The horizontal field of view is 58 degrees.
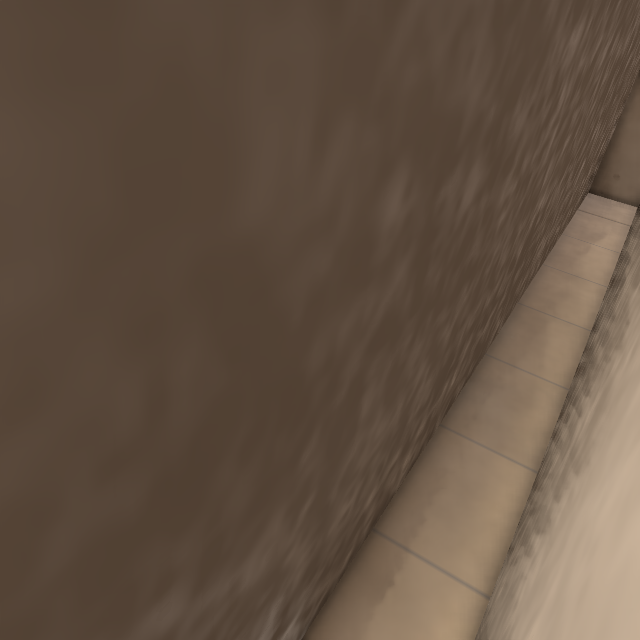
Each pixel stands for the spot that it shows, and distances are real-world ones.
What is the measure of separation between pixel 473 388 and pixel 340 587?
573 millimetres

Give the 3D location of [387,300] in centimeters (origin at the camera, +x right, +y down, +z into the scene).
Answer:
(5.8, -1.7, 49.2)

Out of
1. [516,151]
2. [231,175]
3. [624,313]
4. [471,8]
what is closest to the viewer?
[231,175]

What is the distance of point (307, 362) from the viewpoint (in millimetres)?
387

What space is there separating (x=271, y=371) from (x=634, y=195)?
2.472 metres

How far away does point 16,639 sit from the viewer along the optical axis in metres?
0.230

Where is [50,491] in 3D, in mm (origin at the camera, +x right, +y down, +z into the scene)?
(-100, 64, 213)

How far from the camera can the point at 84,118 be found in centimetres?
16.2

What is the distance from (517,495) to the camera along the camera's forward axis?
1.025 meters

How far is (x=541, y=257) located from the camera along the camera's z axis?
168.0cm

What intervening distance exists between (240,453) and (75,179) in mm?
221

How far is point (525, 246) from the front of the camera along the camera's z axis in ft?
4.000

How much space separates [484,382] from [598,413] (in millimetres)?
714

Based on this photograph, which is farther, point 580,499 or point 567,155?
point 567,155

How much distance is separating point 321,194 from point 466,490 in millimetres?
845

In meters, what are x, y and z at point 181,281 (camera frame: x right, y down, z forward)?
(-0.056, -0.016, 0.231)

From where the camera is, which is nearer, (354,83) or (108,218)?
(108,218)

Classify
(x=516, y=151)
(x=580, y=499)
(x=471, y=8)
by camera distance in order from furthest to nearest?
(x=516, y=151), (x=580, y=499), (x=471, y=8)

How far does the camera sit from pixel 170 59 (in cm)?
18.1

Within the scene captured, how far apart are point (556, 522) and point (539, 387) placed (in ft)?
2.701

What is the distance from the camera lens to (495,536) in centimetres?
94.7

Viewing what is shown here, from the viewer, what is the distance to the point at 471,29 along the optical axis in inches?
16.01

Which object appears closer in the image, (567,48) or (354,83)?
(354,83)
